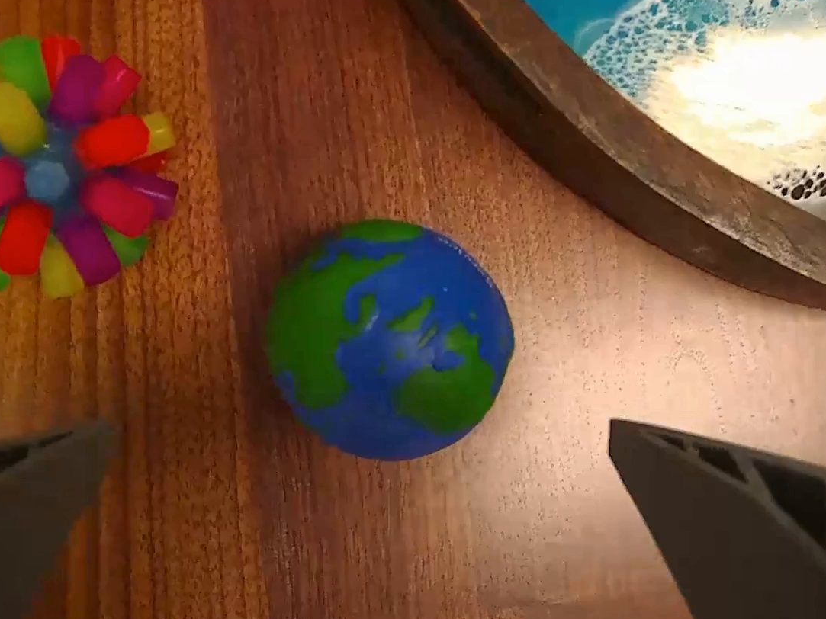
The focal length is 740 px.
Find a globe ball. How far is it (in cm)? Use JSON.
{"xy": [391, 335], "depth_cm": 17.2}
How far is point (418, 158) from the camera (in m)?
0.242
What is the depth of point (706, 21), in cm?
23.0
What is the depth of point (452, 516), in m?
0.228
